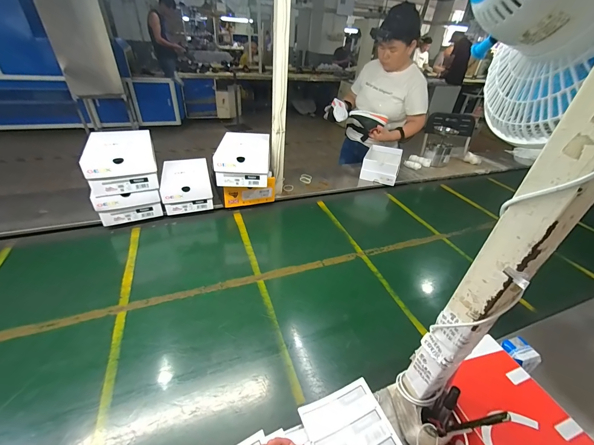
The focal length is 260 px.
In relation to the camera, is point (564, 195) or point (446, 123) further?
point (446, 123)

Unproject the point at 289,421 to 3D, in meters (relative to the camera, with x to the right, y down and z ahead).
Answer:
(-0.014, 0.367, 0.481)

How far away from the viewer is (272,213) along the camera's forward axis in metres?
1.096

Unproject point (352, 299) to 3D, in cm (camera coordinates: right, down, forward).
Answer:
(15.4, 21.1, 72.0)

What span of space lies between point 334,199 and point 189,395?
111.8cm

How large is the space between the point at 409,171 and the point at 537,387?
3.707ft

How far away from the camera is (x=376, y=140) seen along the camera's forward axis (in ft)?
4.741

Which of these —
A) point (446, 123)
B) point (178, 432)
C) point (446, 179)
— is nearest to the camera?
point (178, 432)

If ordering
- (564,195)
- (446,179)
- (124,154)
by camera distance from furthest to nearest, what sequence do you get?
(446,179)
(124,154)
(564,195)

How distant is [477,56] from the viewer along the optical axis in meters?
0.284

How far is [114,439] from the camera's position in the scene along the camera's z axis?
0.446 metres

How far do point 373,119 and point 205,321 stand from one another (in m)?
1.201

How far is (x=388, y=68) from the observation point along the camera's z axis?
1340 mm

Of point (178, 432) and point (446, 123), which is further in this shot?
point (446, 123)

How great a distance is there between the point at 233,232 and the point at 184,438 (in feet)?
2.217

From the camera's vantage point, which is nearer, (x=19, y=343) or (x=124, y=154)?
(x=19, y=343)

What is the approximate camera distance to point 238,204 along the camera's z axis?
3.329 ft

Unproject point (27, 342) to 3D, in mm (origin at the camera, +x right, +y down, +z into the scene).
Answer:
(-575, 257, 558)

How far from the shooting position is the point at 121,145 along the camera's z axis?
0.899 m

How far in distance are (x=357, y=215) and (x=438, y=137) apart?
2.110ft

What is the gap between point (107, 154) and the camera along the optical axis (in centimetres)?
82.4

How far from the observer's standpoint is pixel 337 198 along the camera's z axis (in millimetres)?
1434

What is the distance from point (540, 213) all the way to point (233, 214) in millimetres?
906
